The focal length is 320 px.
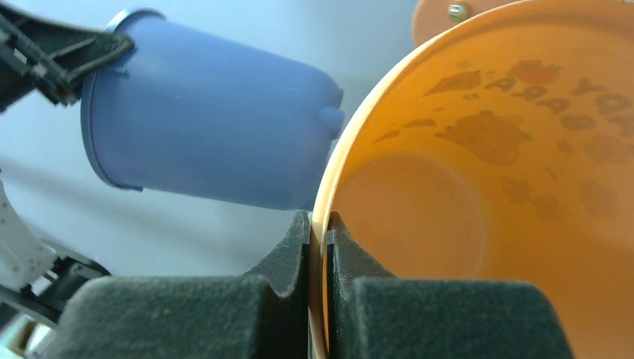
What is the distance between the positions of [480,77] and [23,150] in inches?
32.94

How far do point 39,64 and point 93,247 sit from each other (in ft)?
1.787

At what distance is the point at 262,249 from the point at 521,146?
0.611m

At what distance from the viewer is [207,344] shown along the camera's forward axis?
0.030 meters

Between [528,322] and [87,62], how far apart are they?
42.2 cm

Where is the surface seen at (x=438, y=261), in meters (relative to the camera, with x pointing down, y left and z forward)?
(0.053, -0.079, 0.221)

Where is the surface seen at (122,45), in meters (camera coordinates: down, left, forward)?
(-0.149, 0.215, 0.342)

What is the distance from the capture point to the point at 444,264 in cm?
22.3

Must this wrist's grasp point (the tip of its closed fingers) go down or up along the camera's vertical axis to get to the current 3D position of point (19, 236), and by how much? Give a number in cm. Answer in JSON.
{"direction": "down", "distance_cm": 5.3}

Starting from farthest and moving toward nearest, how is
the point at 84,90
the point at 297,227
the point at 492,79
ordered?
the point at 84,90 → the point at 492,79 → the point at 297,227

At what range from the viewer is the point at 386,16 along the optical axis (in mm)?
628

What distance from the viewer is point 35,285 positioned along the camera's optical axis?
46.9 centimetres

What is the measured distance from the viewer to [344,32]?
63.2 cm

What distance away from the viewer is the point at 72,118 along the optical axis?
636mm

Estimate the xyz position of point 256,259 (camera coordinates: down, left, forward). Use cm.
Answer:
(17.1, 15.2, 73.5)

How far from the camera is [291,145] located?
386 mm

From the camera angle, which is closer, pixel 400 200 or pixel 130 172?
pixel 400 200

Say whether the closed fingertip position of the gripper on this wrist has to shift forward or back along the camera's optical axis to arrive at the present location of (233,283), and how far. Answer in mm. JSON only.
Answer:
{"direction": "back", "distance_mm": 115}

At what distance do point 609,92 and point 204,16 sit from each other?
2.109ft

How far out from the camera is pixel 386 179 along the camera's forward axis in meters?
0.210

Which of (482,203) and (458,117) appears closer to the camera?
(458,117)

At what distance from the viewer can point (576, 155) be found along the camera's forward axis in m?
0.194

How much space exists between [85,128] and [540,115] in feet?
1.376

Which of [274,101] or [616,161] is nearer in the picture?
[616,161]

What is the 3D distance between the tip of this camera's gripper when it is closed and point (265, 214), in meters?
0.575

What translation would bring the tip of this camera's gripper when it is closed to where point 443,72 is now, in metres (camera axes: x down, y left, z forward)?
(-0.071, -0.061, 0.009)

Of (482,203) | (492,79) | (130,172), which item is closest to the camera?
(492,79)
